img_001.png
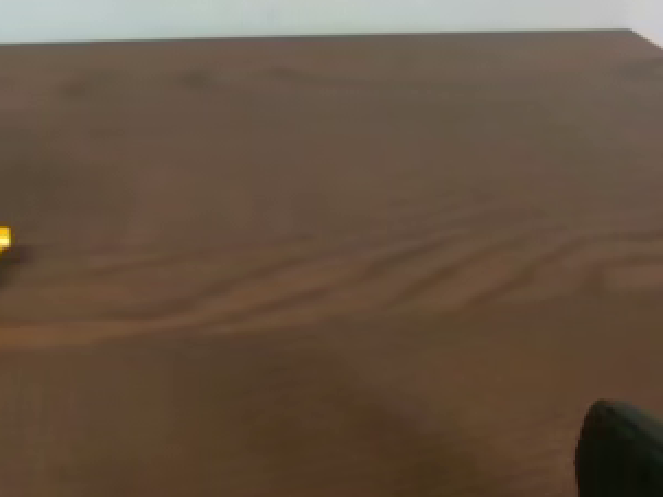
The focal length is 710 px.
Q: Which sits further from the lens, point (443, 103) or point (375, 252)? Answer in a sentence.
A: Of the two, point (375, 252) and point (443, 103), the farther is point (443, 103).
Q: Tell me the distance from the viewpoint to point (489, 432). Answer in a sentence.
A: Point (489, 432) sits 32 cm from the camera.
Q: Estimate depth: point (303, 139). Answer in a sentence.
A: In this image, the depth of point (303, 139) is roughly 49 cm.
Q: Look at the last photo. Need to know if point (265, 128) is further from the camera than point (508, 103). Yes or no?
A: no
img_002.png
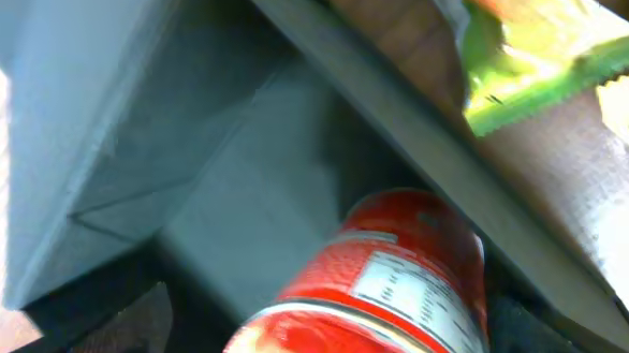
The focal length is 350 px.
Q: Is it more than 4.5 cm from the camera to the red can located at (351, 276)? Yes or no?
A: yes
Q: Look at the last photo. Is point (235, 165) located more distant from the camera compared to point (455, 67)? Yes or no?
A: yes
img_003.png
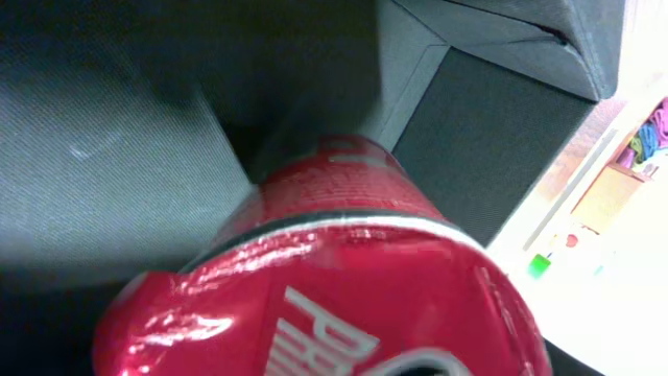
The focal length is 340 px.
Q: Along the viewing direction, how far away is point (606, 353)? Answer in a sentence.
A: From the look of it, point (606, 353) is 216 cm from the camera.
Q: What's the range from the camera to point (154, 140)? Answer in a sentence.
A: The camera is separated from point (154, 140) by 11 cm.
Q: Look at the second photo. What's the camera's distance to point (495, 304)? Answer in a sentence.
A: Point (495, 304) sits 9 cm from the camera.
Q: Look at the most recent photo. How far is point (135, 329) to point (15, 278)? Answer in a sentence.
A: The straight-line distance between point (135, 329) and point (15, 278) is 9 cm.
